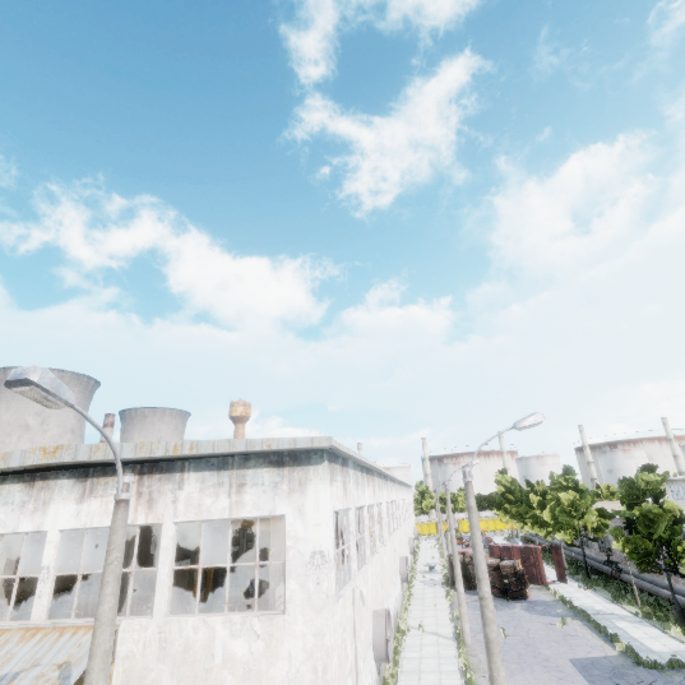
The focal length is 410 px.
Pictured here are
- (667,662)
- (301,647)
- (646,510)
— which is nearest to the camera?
(301,647)

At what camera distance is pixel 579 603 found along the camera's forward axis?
97.7ft

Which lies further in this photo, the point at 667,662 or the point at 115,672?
the point at 667,662

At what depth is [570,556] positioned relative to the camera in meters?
44.0

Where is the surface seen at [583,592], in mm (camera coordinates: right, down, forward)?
(19951, 20830, 32796)

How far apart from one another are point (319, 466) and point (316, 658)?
505 centimetres

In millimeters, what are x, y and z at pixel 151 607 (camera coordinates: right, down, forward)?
(-14208, 20090, 31631)

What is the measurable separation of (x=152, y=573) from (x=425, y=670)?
18.7m

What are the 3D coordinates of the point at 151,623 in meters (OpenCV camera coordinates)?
(-5.63, 8.42, 12.55)

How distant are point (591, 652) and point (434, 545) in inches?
1911

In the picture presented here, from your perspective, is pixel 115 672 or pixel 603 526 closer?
pixel 115 672

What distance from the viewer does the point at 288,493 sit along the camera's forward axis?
13051 mm

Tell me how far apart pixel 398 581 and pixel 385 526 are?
804 centimetres

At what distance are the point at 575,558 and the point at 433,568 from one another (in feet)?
50.0

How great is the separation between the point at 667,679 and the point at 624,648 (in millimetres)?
3559

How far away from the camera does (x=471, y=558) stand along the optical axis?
3773 cm

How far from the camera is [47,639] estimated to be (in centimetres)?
1251

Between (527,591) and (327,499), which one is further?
(527,591)

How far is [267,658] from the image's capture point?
1160 centimetres

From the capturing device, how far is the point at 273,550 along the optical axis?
16.6 meters

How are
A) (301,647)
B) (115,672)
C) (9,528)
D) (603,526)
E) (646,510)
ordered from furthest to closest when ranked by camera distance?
1. (603,526)
2. (646,510)
3. (9,528)
4. (115,672)
5. (301,647)

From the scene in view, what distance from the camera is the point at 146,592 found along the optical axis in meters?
31.3

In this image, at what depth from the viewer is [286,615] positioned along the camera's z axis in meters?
11.9
